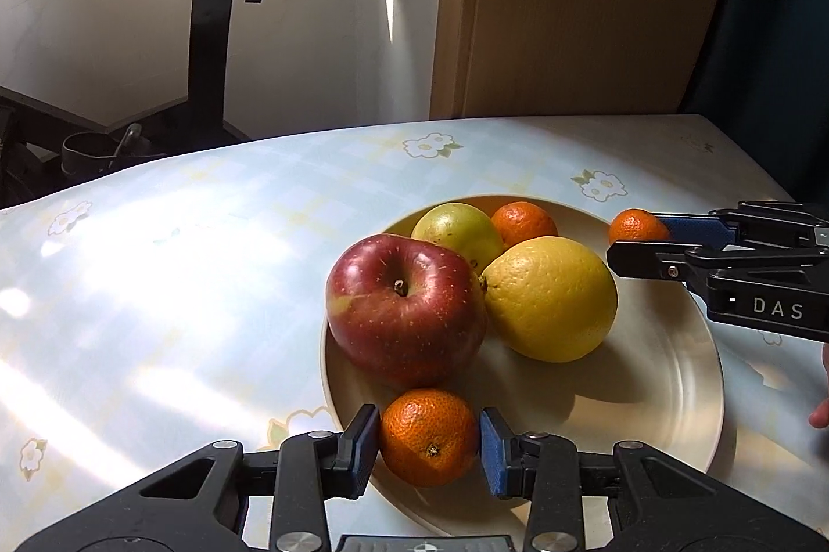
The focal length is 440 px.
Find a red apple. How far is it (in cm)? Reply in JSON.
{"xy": [404, 303], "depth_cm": 15.9}
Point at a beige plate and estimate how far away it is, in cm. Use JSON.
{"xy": [649, 385], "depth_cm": 20.6}
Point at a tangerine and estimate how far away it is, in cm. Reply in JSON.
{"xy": [429, 432], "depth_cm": 14.1}
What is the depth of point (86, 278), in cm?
23.0
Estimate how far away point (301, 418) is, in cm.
19.2
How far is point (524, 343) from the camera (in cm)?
18.6
